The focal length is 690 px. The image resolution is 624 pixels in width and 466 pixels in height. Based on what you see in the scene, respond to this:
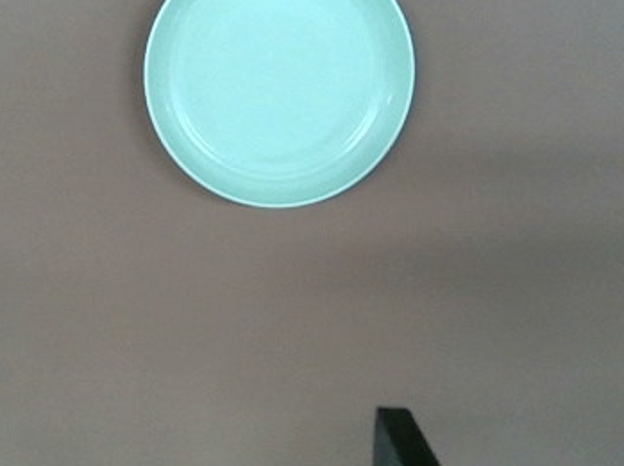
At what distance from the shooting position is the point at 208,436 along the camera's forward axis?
61.4 centimetres

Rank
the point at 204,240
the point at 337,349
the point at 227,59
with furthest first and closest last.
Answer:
the point at 337,349
the point at 204,240
the point at 227,59

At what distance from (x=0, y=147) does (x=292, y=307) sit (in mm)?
269

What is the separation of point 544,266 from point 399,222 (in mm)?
128

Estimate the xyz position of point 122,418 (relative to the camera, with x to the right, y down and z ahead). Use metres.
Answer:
(-0.165, 0.161, 0.599)

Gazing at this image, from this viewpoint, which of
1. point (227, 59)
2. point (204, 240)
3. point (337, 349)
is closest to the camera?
point (227, 59)

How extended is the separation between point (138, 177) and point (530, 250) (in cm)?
32.3

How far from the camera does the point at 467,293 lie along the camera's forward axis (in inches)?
23.60

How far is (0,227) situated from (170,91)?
0.587 ft

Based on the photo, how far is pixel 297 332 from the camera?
593 mm

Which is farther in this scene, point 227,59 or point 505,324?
point 505,324

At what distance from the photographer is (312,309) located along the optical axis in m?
0.588

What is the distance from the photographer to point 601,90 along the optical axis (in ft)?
1.831

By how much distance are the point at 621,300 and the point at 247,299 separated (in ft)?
1.023

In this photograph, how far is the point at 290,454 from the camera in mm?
629

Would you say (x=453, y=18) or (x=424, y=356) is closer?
(x=453, y=18)

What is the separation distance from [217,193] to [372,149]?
0.126m

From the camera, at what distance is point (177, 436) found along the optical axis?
0.611m

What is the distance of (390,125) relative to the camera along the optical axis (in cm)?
52.8

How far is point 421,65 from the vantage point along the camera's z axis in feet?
1.752

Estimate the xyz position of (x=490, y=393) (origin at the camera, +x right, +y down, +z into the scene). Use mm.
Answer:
(151, 137, 632)

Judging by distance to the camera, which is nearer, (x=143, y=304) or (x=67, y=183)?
(x=67, y=183)

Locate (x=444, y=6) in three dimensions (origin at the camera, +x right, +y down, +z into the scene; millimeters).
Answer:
(99, -171, 522)
